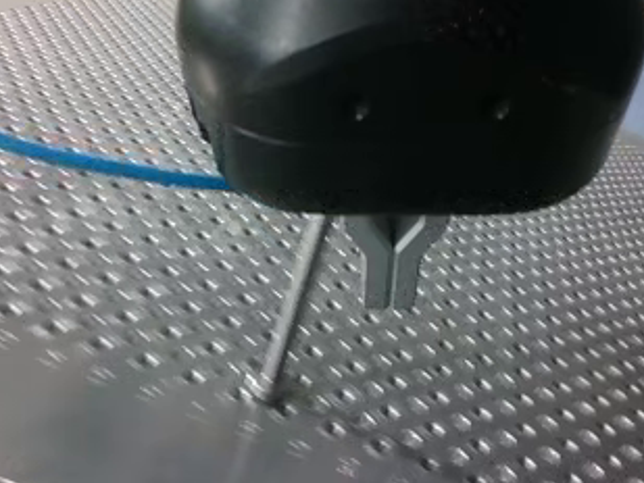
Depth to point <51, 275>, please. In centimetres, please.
Approx. 28.5 centimetres.
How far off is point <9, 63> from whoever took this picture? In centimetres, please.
Approx. 47.6 centimetres.
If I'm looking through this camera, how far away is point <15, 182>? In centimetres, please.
Approx. 34.2 centimetres.
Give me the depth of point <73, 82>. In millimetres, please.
Approx. 478 millimetres.
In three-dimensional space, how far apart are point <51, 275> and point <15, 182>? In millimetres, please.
Approx. 85 millimetres.
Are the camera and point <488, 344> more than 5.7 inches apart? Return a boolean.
True
